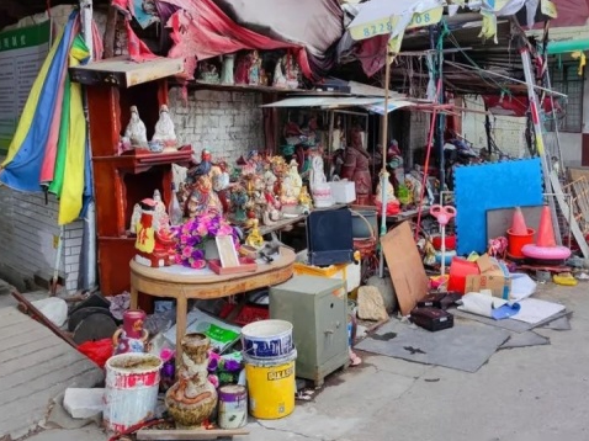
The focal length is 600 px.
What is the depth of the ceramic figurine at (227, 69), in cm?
747.7
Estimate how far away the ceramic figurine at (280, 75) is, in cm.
837.5
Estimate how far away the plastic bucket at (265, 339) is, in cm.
417.6
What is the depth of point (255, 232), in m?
5.801
